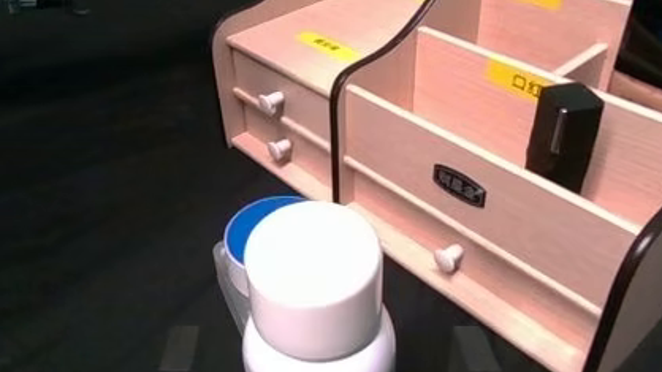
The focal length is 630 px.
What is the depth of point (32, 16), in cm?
66.7
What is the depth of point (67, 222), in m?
0.393
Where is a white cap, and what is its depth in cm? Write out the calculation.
Pixel: (312, 252)
Edge pixels: (312, 201), (312, 360)
Size in pixels = 360 − 201 = 159 px
Real size ≈ 4.0 cm
Distance = focal length × real size ÷ size in pixels = 630 × 4.0 ÷ 159 = 15.8 cm
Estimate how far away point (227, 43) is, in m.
0.406
